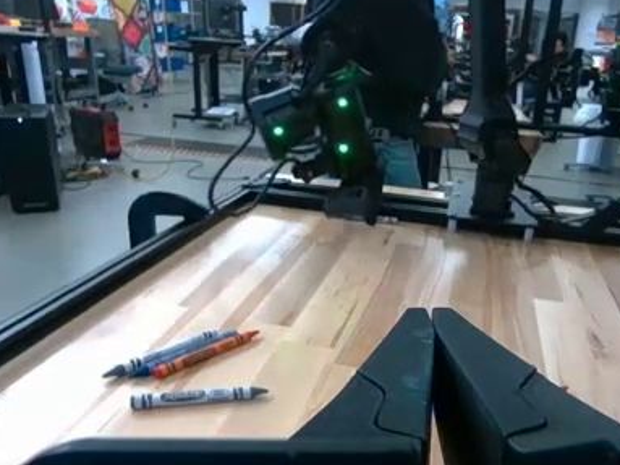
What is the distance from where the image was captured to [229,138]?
222.29 inches

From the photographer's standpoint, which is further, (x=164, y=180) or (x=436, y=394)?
(x=164, y=180)

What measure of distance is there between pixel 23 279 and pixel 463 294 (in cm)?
261.3

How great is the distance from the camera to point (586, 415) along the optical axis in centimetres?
5.9

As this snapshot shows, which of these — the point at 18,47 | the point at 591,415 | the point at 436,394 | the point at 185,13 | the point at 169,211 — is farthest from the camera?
the point at 185,13

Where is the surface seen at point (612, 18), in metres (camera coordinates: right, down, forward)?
(1.960, -1.394, 3.171)

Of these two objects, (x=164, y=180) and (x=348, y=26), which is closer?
(x=348, y=26)

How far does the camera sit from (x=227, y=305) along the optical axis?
51.8cm

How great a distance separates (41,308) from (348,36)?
1.341 feet

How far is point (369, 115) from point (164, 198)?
0.281 meters

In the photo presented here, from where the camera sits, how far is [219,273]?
58.8 centimetres

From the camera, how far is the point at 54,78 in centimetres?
469.4

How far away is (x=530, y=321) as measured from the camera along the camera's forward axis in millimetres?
484

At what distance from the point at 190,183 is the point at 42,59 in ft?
5.711

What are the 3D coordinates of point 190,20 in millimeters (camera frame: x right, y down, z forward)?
(-1078, -1952, 5061)

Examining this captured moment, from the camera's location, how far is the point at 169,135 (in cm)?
559.1

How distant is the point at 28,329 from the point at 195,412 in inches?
6.97

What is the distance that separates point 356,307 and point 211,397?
0.182 m

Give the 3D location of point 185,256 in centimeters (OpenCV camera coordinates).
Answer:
(-14.1, 2.8, 63.1)

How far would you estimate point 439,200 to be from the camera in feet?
2.630

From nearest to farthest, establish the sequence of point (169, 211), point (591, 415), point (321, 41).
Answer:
1. point (591, 415)
2. point (321, 41)
3. point (169, 211)

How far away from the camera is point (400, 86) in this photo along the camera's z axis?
25.70 inches

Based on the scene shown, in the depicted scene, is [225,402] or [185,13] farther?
[185,13]
